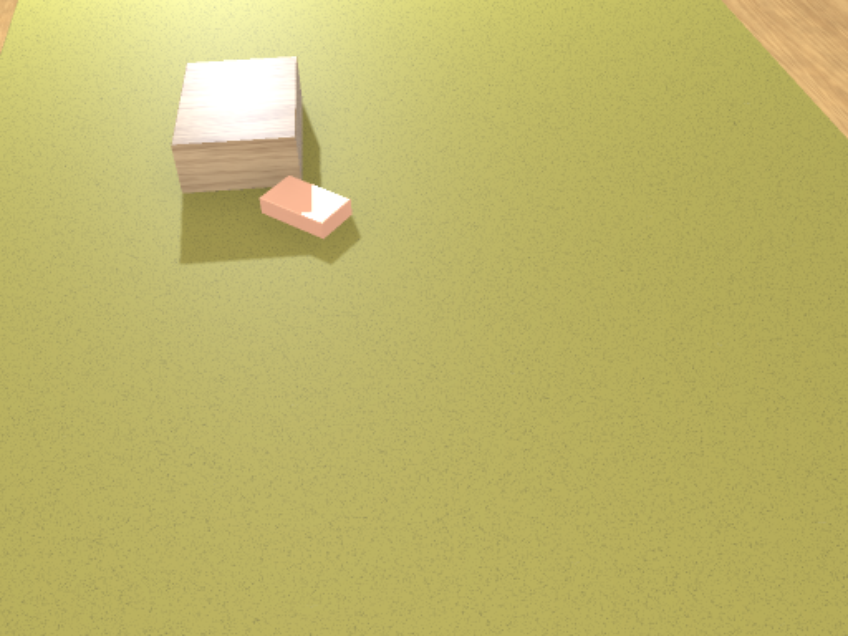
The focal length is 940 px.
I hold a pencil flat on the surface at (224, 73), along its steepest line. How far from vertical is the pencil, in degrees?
90 deg

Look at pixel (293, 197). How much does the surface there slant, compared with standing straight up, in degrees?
90 deg

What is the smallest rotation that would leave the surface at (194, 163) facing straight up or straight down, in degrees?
90 deg

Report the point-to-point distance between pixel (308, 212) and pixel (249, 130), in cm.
10.0 cm

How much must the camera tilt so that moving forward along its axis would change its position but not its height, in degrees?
43 deg

